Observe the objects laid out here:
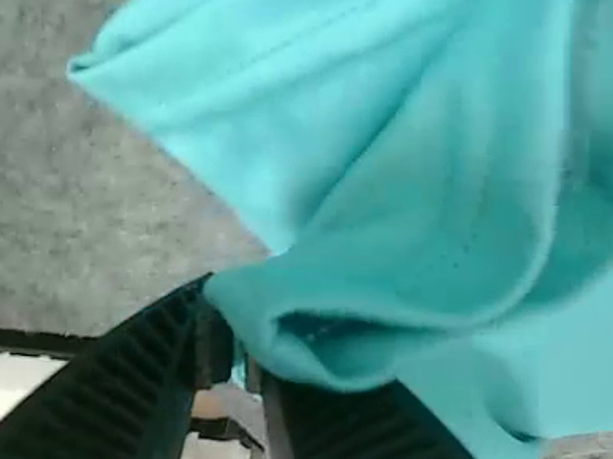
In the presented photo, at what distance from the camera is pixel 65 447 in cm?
8.9

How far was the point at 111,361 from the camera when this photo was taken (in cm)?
10.5

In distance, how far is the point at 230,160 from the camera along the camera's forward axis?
14.5 cm

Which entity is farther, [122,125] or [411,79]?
[122,125]

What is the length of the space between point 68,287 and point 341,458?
0.140 m

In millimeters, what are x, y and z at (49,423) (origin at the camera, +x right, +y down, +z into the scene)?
(-33, 25, 92)

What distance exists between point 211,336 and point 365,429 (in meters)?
0.033

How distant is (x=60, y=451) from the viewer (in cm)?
8.8

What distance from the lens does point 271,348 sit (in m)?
0.110

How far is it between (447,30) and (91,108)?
0.261 ft

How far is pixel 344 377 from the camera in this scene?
10.6 cm

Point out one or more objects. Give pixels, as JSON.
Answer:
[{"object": "teal shirt", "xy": [444, 117]}]

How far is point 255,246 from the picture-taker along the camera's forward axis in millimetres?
184

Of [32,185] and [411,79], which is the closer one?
[411,79]

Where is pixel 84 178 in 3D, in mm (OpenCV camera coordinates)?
(-54, -13, 172)

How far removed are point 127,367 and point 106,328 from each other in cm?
12.4

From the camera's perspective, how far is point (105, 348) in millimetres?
107
